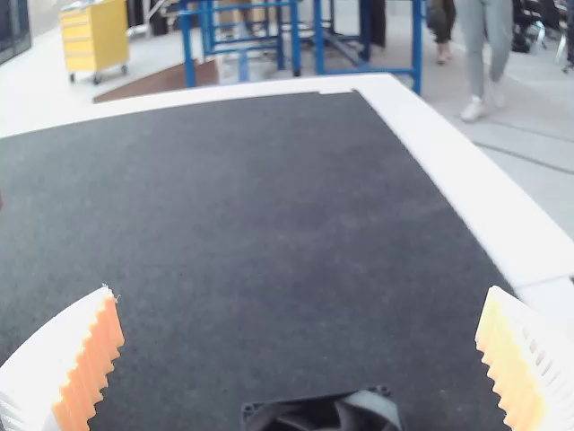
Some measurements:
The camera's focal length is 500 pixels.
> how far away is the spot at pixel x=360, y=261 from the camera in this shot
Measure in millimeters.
about 456 mm
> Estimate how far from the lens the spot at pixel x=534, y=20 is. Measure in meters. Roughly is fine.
about 5.58 m
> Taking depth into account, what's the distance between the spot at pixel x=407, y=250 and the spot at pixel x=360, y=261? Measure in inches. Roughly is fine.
about 2 in
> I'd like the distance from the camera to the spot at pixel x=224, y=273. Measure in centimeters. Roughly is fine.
about 45 cm
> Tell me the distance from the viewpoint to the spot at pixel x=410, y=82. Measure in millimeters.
about 3448 mm
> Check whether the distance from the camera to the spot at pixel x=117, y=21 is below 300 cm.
no
